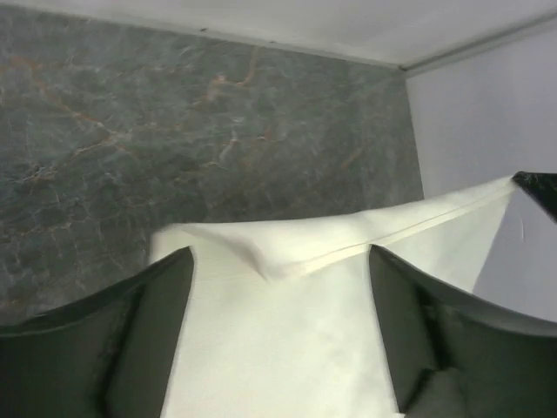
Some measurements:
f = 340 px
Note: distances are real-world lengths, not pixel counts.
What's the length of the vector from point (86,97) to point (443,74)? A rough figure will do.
67 centimetres
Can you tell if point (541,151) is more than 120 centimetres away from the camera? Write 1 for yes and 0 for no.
0
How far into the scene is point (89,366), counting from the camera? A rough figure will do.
7 centimetres
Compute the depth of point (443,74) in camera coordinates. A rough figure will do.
70 centimetres
